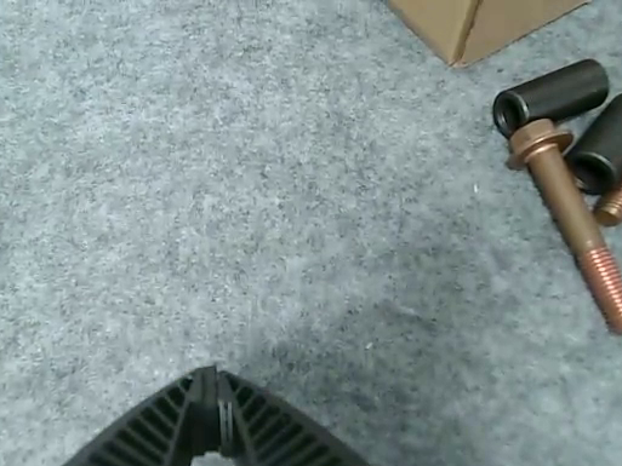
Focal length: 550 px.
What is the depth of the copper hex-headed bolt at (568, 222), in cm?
17.8
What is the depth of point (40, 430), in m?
0.172
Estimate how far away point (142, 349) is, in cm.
18.0
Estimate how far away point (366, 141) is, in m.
0.206
